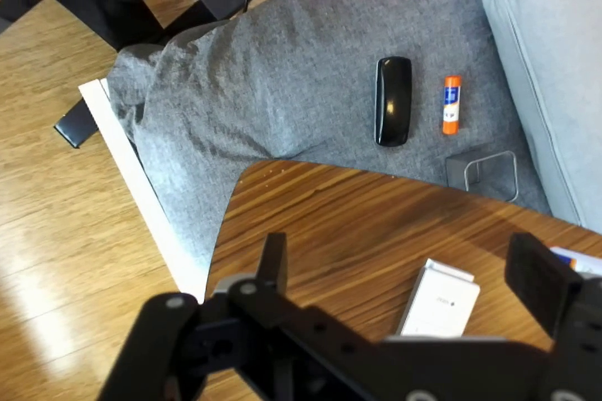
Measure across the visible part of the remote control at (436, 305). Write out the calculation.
True size ~ 4.6 cm
Endpoints: (410, 295), (469, 318)
Size in the image = sqrt((469 - 410)**2 + (318 - 295)**2) = 63 px
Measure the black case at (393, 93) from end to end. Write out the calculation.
True size ~ 16.0 cm
Endpoints: (392, 146), (394, 56)
Size in the image = sqrt((394 - 392)**2 + (146 - 56)**2) = 90 px
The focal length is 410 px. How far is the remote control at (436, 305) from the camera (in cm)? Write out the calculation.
Depth = focal length * true size / size in the image = 410 * 4.6 / 63 = 29.9 cm
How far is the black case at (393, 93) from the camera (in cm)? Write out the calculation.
Depth = focal length * true size / size in the image = 410 * 16.0 / 90 = 72.9 cm
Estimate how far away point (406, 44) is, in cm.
74.2
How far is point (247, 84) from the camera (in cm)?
74.3
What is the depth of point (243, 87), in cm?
74.3
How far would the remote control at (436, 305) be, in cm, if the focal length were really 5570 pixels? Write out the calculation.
Depth = focal length * true size / size in the image = 5570 * 4.6 / 63 = 406.7 cm
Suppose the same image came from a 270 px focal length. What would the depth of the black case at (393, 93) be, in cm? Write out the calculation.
Depth = focal length * true size / size in the image = 270 * 16.0 / 90 = 48.0 cm
